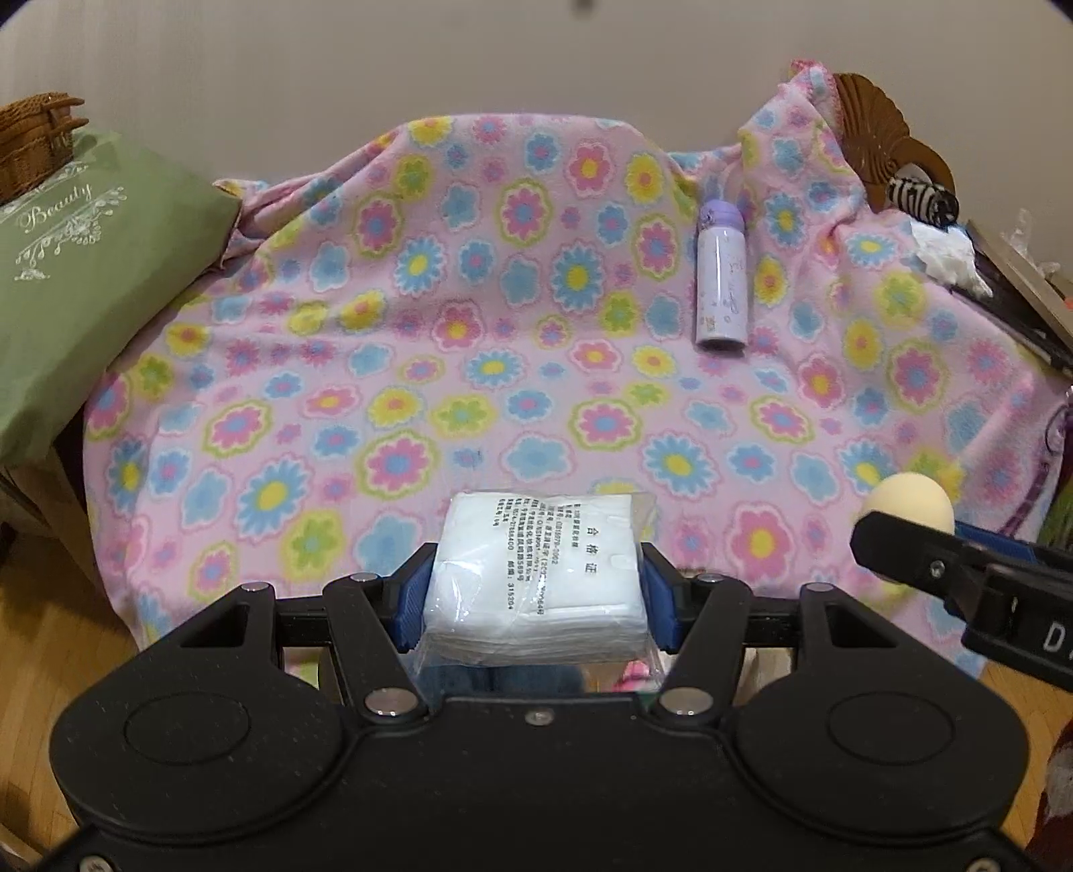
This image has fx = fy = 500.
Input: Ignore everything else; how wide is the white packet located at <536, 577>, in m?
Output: approximately 0.053 m
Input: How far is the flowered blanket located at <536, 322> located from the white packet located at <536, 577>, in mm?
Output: approximately 487 mm
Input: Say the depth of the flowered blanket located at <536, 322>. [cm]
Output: approximately 57.8 cm
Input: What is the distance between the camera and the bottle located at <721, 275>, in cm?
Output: approximately 53.9 cm
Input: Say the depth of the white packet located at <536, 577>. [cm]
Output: approximately 12.2 cm
